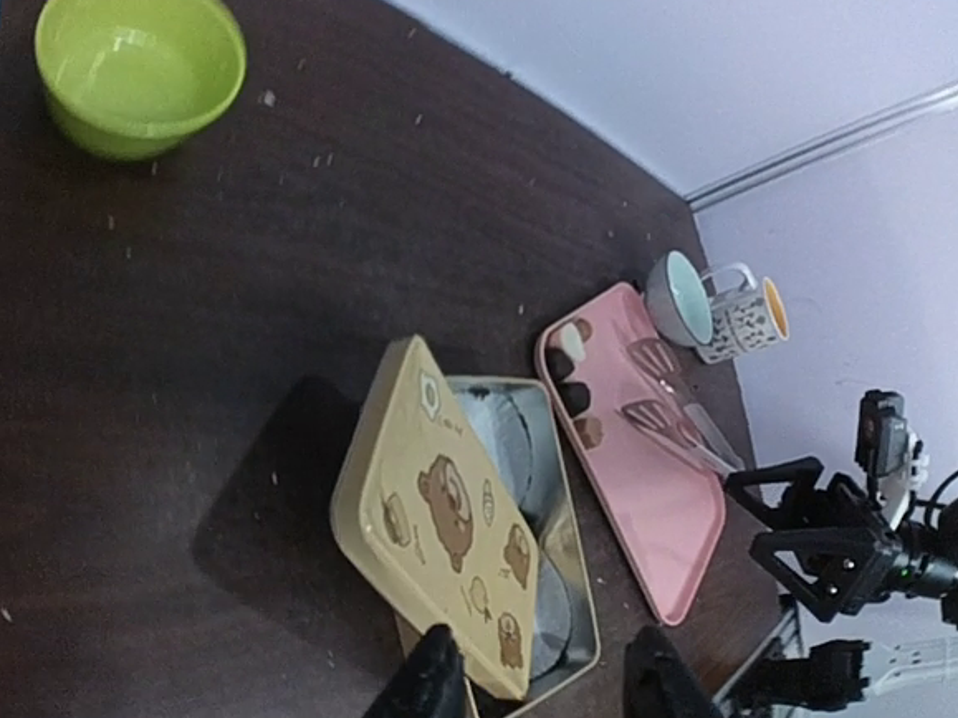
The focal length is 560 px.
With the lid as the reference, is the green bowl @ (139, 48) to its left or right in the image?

left

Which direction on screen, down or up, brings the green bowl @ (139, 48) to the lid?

down

